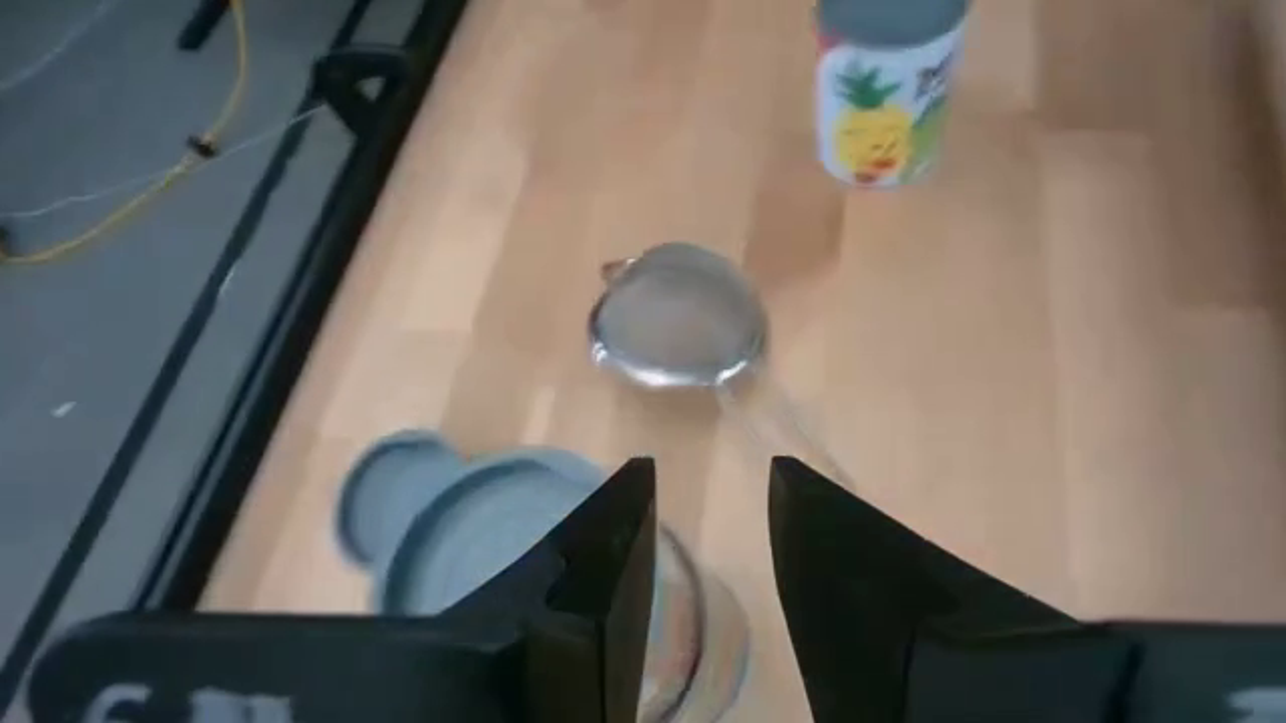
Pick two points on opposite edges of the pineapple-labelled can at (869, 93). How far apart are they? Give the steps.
Actual span ≈ 5.7 cm
Edges: (816, 93), (947, 93)
Apparent span = 947 − 816 = 131 px
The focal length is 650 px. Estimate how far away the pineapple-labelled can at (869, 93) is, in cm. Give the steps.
Depth = focal length × actual span ÷ apparent span = 650 × 5.7 ÷ 131 = 28.3 cm
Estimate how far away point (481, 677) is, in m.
0.036
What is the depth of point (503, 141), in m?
0.422
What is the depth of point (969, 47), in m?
0.365
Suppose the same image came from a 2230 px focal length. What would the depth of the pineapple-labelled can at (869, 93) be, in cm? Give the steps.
Depth = focal length × actual span ÷ apparent span = 2230 × 5.7 ÷ 131 = 97.0 cm
